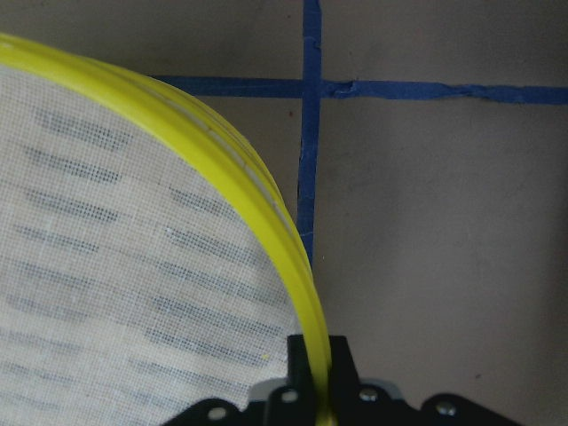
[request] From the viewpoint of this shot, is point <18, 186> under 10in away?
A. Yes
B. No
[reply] A
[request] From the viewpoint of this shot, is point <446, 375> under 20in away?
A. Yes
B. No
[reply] A
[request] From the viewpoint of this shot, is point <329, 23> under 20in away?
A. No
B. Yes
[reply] B
